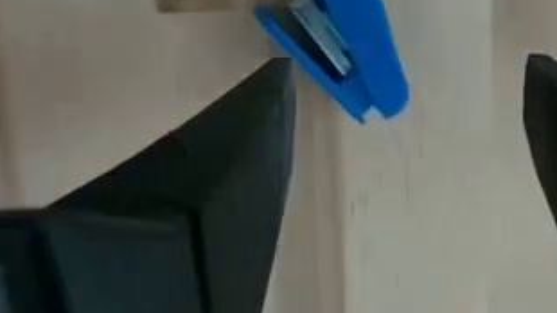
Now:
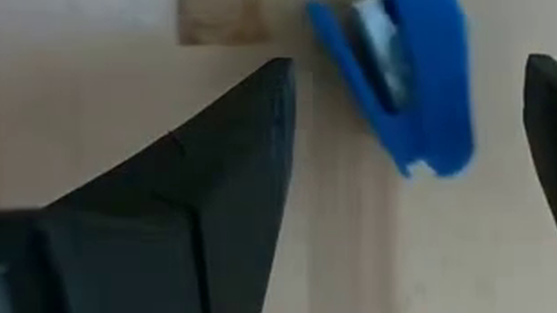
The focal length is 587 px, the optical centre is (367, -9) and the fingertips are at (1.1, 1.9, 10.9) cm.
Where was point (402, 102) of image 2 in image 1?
[346, 71]
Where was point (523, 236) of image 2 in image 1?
[451, 159]
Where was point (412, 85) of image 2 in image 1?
[351, 57]
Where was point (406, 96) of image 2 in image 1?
[349, 66]
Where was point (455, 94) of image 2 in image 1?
[387, 58]
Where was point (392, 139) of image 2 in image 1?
[343, 98]
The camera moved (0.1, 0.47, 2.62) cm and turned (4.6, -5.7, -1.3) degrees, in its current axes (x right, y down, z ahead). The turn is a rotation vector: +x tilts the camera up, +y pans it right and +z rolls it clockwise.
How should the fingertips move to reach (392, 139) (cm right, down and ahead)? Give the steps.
Match in image 1: (343, 98)
Lens distortion: small
Without the rotation = (343, 98) rotated by (-4.6, 5.7, 1.3) degrees = (399, 148)
Shift in y = 148 - 139 = 9 px, too small to triangulate
Estimated depth ~ 11.0 cm
Right of the camera = (x - centre x) * depth / focal length = (392 - 367) * 11.0 / 587 = 0.5 cm
Down from the camera = (y - centre y) * depth / focal length = (139 - (-9)) * 11.0 / 587 = 2.8 cm
From the fingertips = (right, down, depth) - fingertips = (0.5, 2.8, 11.0) - (1.1, 1.9, 10.9) = (-0.6, 0.9, 0.1) cm
If I closed now, would that point be between the fingertips? yes
